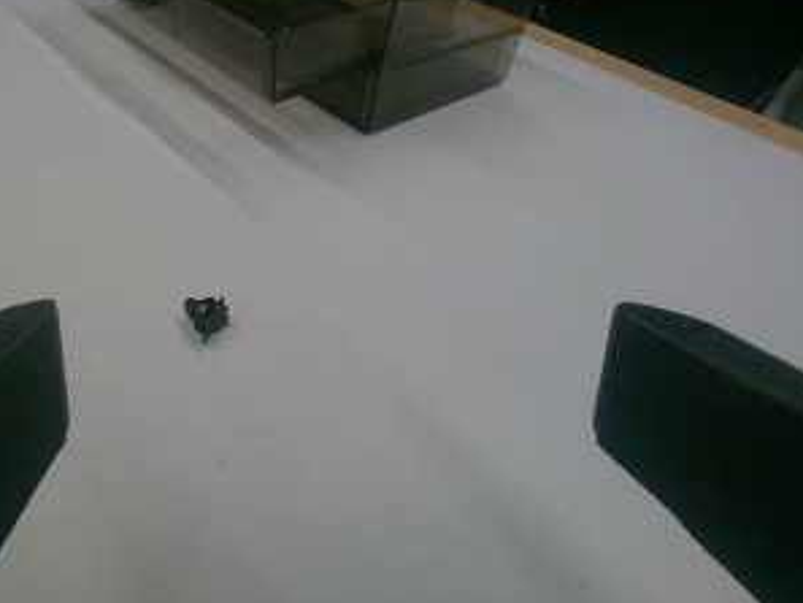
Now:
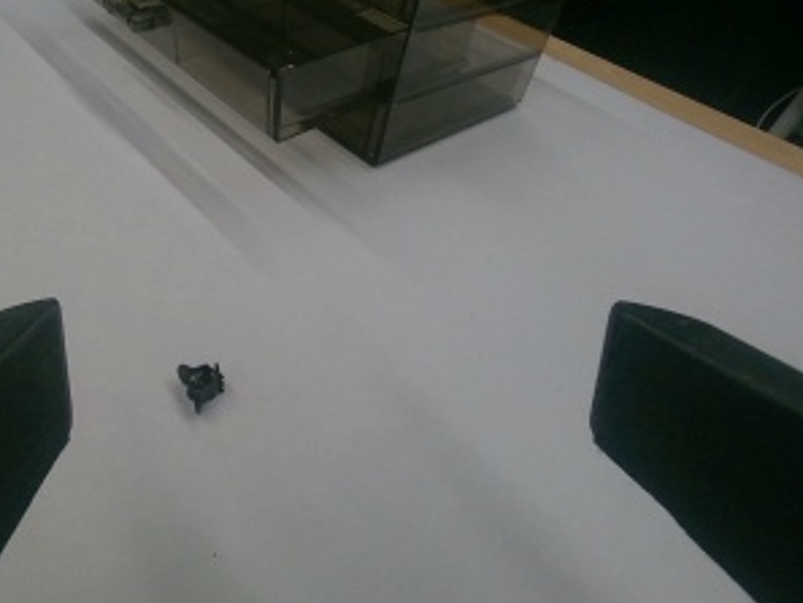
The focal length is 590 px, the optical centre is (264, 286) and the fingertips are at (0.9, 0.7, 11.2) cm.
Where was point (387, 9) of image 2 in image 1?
out of view
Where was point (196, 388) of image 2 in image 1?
[201, 318]
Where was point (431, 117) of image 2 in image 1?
[419, 88]
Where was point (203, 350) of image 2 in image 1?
[208, 287]
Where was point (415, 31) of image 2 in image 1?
out of view
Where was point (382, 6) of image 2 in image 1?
out of view
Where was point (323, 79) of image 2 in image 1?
[313, 51]
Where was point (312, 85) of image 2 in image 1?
[303, 56]
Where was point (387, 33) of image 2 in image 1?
[376, 3]
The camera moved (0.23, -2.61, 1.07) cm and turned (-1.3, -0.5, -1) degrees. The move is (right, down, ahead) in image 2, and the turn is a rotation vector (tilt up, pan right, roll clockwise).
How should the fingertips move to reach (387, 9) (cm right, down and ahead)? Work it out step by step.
In image 1: out of view, so can't triangulate
Depth: about 25.9 cm
Right of the camera = (x - centre x) * depth / focal length = (387 - 264) * 25.9 / 590 = 5.4 cm
Down from the camera = (y - centre y) * depth / focal length = (9 - 286) * 25.9 / 590 = -12.2 cm
From the fingertips = (right, down, depth) - fingertips = (5.4, -12.2, 25.9) - (0.9, 0.7, 11.2) = (4.5, -12.9, 14.7) cm
If I closed now, would that point be between the fingertips? no
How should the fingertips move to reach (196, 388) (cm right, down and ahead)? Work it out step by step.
In image 1: (201, 318)
Lens distortion: small
Without the rotation = (201, 318) rotated by (1.3, 0.5, 1) degrees = (206, 304)
Parallax in y = 304 - 388 = -84 px
Pixels from centre = 304 - 286 = 18 px
Depth = (focal length * move down - pixels from centre * move ahead) / parallax = (590 * (-2.61) - 18 * 1.07) / (-84) = (-1539.9 - 19.26) / (-84) = -1559.16 / (-84) = 18.6 cm
Right of the camera = (x - centre x) * depth / focal length = (196 - 264) * 18.6 / 590 = -2.1 cm
Down from the camera = (y - centre y) * depth / focal length = (388 - 286) * 18.6 / 590 = 3.2 cm
From the fingertips = (right, down, depth) - fingertips = (-2.1, 3.2, 18.6) - (0.9, 0.7, 11.2) = (-3.0, 2.5, 7.4) cm
If I closed now, would that point be between the fingertips? no
